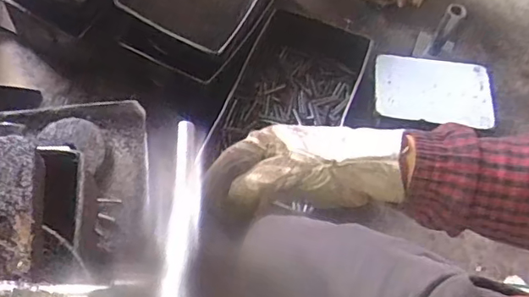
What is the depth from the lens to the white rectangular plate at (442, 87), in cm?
144.2
